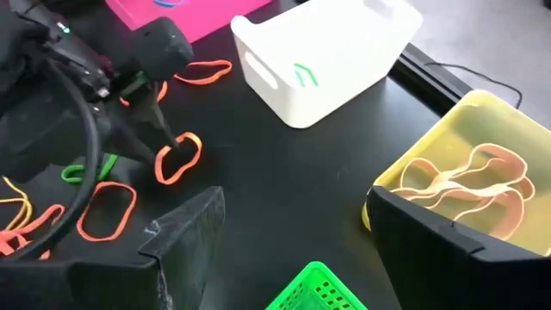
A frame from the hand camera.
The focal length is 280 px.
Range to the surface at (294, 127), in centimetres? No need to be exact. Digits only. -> 34
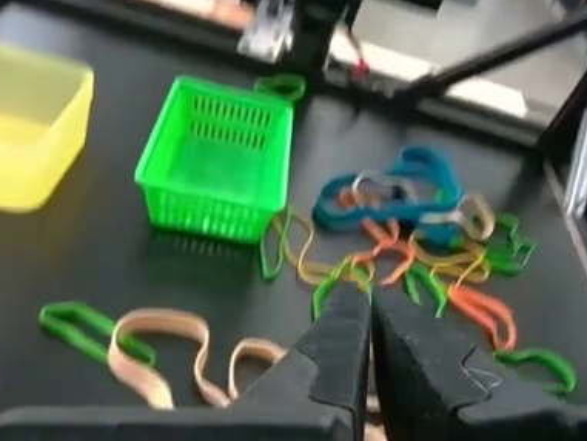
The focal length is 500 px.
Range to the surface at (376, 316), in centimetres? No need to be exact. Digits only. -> 9
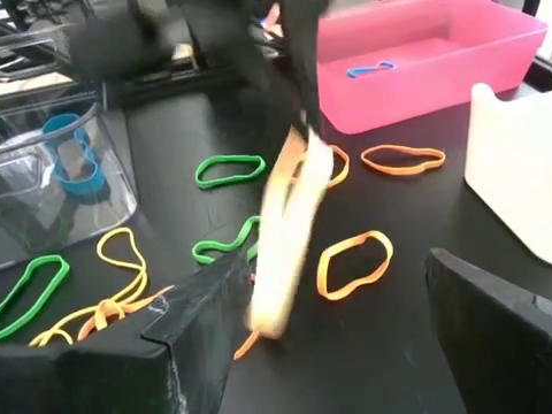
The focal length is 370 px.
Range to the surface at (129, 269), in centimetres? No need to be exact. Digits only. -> 30
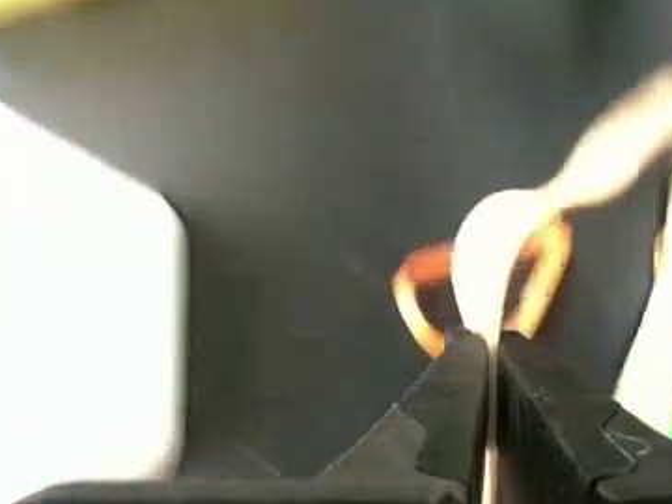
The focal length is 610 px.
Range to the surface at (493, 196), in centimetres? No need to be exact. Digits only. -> 22
